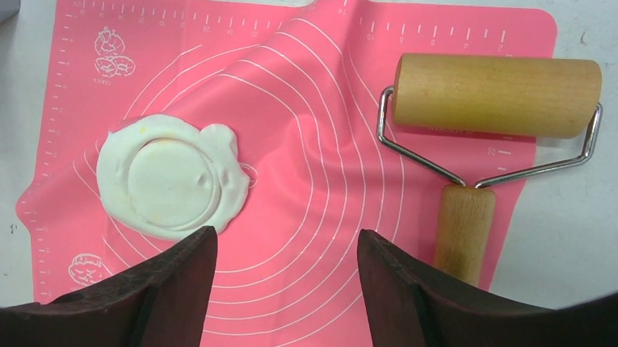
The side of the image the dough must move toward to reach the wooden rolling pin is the right.
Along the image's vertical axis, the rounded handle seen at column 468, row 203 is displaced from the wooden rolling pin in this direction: down.
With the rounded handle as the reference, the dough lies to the left in the picture.
